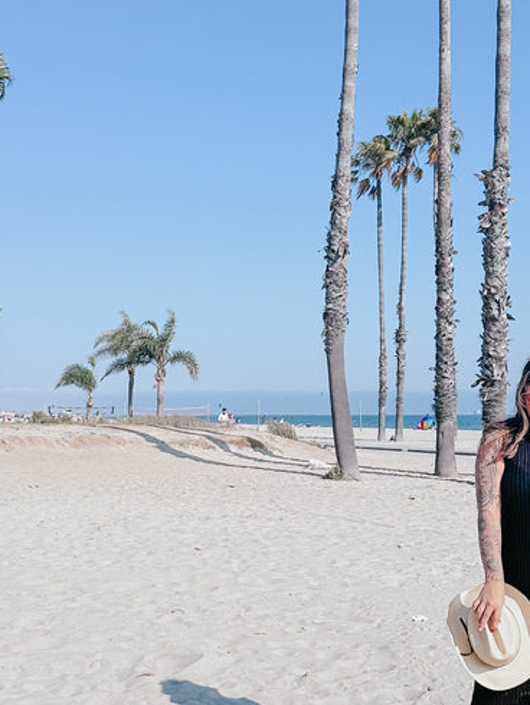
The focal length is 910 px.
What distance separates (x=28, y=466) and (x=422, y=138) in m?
26.8

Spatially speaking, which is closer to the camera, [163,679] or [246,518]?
[163,679]

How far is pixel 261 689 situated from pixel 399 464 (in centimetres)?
2105

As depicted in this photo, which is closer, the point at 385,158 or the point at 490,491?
the point at 490,491

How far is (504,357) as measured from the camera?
63.1 ft

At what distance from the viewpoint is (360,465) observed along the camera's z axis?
25.4m

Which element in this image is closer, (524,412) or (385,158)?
(524,412)

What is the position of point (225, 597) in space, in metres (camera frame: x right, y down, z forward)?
(-0.35, 2.15, 7.95)

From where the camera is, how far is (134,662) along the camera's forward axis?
238 inches

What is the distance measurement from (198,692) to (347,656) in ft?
4.10

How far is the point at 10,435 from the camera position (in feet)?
76.4

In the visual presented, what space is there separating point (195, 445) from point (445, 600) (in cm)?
1743

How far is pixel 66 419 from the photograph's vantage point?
3679 centimetres

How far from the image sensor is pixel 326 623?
23.5 feet

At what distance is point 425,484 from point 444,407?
2.36 metres

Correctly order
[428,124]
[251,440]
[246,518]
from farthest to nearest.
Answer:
1. [428,124]
2. [251,440]
3. [246,518]

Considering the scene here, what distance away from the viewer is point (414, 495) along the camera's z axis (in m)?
17.1

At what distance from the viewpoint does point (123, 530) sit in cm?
1187

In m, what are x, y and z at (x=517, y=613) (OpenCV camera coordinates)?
(0.92, 0.95, 3.29)

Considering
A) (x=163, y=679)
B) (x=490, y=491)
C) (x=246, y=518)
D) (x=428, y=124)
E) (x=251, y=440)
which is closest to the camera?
(x=490, y=491)

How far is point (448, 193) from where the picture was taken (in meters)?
20.6

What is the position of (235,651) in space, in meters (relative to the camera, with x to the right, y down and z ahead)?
(-0.21, 2.10, 6.38)

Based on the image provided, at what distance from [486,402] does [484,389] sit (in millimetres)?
343
